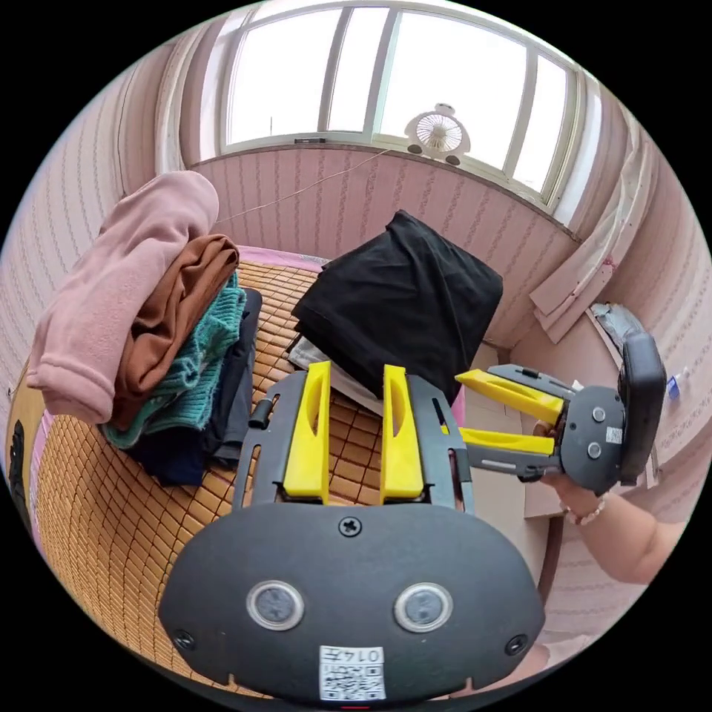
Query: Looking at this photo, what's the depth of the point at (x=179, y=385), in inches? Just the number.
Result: 7.6
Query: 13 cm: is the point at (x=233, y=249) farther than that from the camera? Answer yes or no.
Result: yes
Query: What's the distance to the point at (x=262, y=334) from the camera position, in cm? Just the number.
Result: 41.5
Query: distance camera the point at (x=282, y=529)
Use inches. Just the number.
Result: 1.7
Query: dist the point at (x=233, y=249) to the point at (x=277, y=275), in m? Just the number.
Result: 0.344
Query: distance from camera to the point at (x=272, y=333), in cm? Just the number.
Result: 42.2
